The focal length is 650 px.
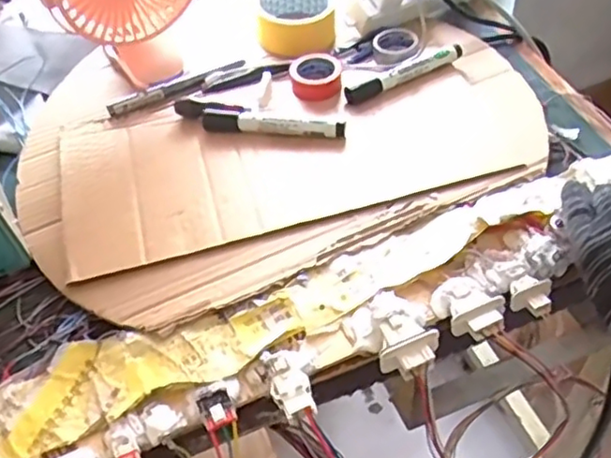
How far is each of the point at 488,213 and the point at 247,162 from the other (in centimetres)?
21.4

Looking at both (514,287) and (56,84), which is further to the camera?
(56,84)

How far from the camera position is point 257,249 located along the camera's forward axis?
512 mm

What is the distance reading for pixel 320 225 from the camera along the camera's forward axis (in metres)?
0.522

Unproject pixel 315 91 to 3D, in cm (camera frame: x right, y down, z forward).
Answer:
(1.0, -13.4, 63.4)

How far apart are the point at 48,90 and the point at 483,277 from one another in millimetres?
487

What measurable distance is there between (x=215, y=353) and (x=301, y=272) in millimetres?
89

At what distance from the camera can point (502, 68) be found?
2.091ft

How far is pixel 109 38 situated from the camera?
612mm

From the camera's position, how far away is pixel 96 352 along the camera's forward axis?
1.506 feet

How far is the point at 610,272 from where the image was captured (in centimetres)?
39.5

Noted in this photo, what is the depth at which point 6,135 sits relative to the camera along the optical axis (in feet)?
2.121

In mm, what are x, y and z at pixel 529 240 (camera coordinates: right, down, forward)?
(170, 9, 486)

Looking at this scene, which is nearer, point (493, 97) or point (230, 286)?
point (230, 286)

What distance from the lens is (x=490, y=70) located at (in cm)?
63.3

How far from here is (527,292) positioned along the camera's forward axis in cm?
45.4

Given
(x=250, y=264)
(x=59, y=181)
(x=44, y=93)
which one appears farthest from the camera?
(x=44, y=93)

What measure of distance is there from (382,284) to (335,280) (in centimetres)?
3.6

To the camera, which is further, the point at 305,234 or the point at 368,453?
the point at 368,453

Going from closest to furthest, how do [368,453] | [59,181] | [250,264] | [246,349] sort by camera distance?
[246,349], [250,264], [59,181], [368,453]

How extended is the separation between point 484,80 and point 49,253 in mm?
424

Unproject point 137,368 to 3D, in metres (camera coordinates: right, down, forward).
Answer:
(-0.117, 0.097, 0.451)

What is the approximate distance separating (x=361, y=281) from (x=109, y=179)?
0.253m
